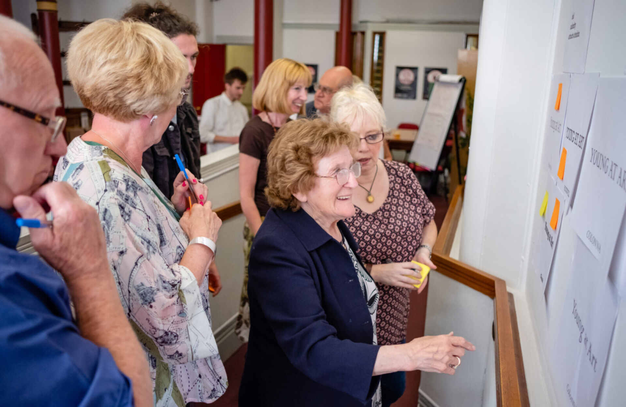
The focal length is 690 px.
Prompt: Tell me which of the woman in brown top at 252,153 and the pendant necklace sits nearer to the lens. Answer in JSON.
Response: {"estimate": "pendant necklace"}

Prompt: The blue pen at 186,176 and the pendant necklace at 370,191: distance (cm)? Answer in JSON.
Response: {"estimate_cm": 61}

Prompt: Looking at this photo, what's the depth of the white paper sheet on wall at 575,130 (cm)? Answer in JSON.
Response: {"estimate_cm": 149}

